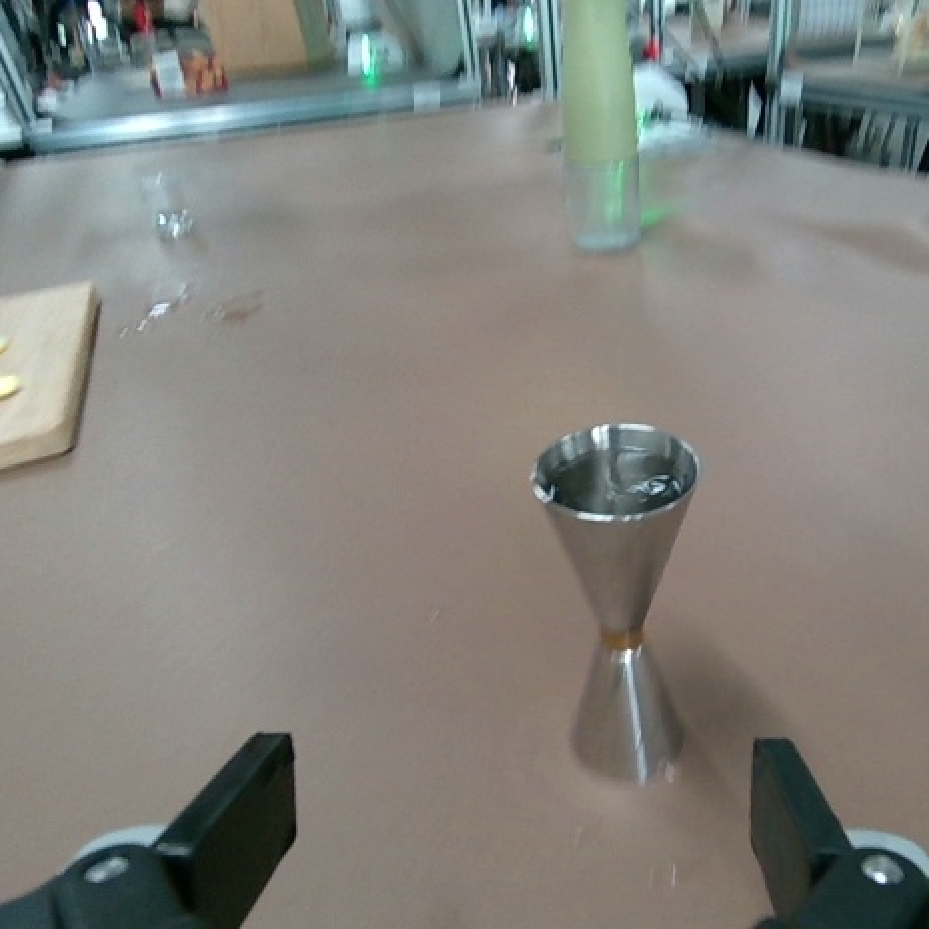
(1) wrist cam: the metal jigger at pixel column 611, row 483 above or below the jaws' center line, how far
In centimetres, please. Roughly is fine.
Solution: up 5 cm
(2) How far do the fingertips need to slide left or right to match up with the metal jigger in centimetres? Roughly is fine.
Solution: right 2 cm
